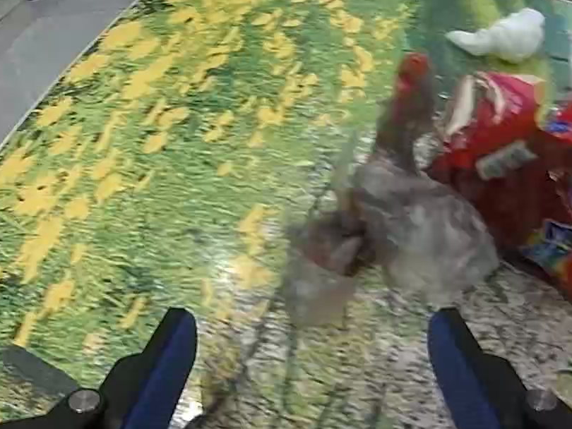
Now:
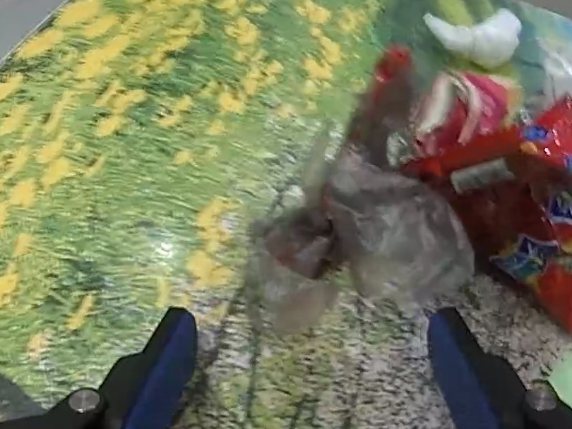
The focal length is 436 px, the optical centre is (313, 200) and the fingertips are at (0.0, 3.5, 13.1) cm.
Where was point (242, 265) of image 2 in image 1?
[281, 266]
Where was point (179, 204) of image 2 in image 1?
[223, 212]
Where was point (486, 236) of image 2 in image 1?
[512, 229]
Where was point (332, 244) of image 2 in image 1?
[363, 244]
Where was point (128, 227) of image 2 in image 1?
[176, 235]
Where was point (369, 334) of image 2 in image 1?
[400, 328]
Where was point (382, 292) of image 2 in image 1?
[412, 287]
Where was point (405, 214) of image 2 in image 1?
[429, 213]
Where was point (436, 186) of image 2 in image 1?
[460, 184]
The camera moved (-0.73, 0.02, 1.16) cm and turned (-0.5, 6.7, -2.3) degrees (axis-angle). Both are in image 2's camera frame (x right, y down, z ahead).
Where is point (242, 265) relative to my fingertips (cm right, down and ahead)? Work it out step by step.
Match in image 1: (281, 266)
Lens distortion: small
With the camera's turn undone = (281, 266) rotated by (0.5, -6.7, 2.3) degrees = (227, 261)
Disparity in x = 227 - 242 = -15 px
Pixels from centre = 227 - 313 = -86 px
Depth = (focal length * move right - pixels from centre * move ahead) / disparity = (436 * (-0.73) - (-86) * 1.16) / (-15) = (-318.28 - (-99.76)) / (-15) = -218.52 / (-15) = 14.6 cm
Right of the camera = (x - centre x) * depth / focal length = (242 - 313) * 14.6 / 436 = -2.4 cm
Down from the camera = (y - centre y) * depth / focal length = (265 - 200) * 14.6 / 436 = 2.2 cm
Offset = (right, down, depth) - fingertips = (-2.4, 2.2, 14.6) - (0.0, 3.5, 13.1) = (-2.4, -1.3, 1.5) cm
Between the fingers? no
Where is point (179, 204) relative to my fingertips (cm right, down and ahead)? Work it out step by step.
Match in image 1: (223, 212)
Lens distortion: too large to triangulate
Estimated depth ≈ 16.0 cm
Right of the camera ≈ -5.1 cm
Down from the camera ≈ 0.2 cm
Offset = (right, down, depth) - fingertips = (-5.1, 0.2, 16.0) - (0.0, 3.5, 13.1) = (-5.1, -3.3, 2.9) cm
Between the fingers? no
